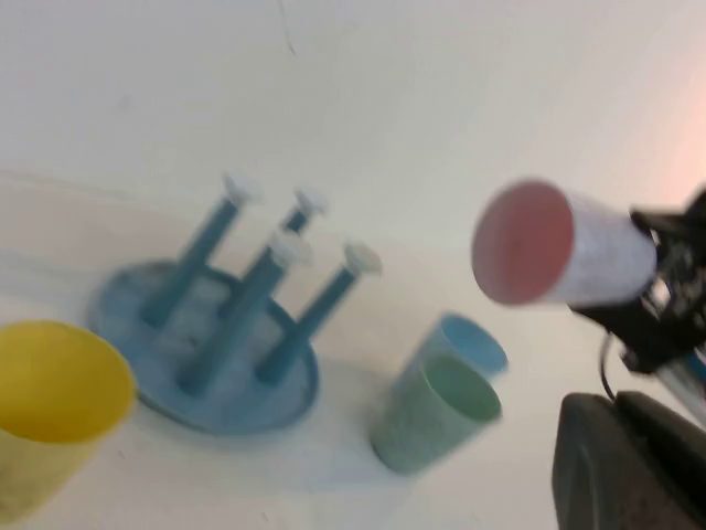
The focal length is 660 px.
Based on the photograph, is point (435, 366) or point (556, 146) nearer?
point (435, 366)

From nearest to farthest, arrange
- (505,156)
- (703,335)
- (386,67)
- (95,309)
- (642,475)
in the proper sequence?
(642,475)
(703,335)
(95,309)
(386,67)
(505,156)

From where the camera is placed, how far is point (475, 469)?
63.6cm

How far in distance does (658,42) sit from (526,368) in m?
0.435

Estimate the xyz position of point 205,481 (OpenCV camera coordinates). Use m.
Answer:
(-0.095, 0.138, 0.444)

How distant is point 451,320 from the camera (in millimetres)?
630

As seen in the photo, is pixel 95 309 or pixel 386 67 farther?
pixel 386 67

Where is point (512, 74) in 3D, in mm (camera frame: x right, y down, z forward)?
(179, -219, 735)

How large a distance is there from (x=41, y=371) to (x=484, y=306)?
2.445 ft

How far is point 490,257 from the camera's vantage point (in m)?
0.389

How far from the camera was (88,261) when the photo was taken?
1.849ft

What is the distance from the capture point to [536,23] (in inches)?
27.77

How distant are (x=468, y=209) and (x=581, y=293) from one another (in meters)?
0.487

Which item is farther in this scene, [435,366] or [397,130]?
[397,130]

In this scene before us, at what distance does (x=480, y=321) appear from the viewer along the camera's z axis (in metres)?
0.947

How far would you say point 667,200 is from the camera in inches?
39.70

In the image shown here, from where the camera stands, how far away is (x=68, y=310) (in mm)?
504

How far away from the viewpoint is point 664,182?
0.977m

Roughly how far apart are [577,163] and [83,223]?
0.612 metres

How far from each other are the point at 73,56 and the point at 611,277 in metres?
0.435

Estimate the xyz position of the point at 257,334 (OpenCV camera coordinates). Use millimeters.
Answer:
(-82, 54, 600)

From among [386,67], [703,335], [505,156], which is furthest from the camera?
[505,156]

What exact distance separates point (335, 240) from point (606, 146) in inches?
15.03
